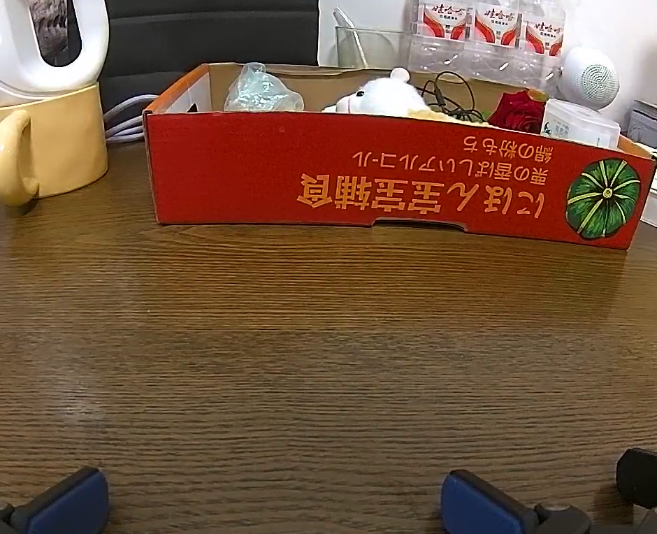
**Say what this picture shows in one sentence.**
It shows a wooden table with an open red box of assorted items at the back, a yellow mug to the left and blue gripper tips at the bottom.

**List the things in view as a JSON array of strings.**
["red cardboard box", "white plush toy", "clear plastic bag", "dark cable", "red rose-like item", "white container", "yellow mug", "white handled object", "red-and-white bottles", "wooden table", "blue gripper tips"]

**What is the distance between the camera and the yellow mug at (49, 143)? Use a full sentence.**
The depth of the yellow mug at (49, 143) is 332 mm.

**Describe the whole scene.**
A brown wood-grain table fills most of the view, with a red cardboard box at the back holding a white plush toy, a clear plastic bag, a dark cable, a red rose-like item and a white container. A yellow mug stands at the left beside a white handled object, and red-and-white bottles are visible behind the box. Dark blue gripper tips reach in along the bottom edge.

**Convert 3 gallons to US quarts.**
3 US gallons is 12 US quarts.

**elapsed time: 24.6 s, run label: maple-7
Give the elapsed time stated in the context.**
24.6 s

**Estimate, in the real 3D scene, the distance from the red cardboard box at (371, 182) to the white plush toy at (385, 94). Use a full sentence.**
A string stretched from the red cardboard box at (371, 182) to the white plush toy at (385, 94) would measure 93 mm.

